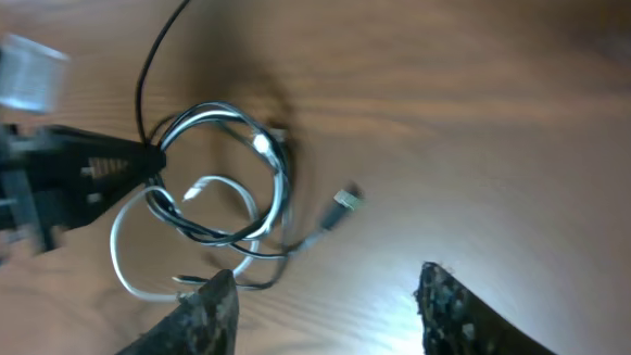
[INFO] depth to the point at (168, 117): 41.5 centimeters.
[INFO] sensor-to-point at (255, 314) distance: 35.0 centimeters.
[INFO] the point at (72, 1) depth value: 53.1 centimeters.
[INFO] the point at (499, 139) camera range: 23.7 centimeters.
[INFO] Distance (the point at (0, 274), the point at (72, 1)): 53.5 centimeters.
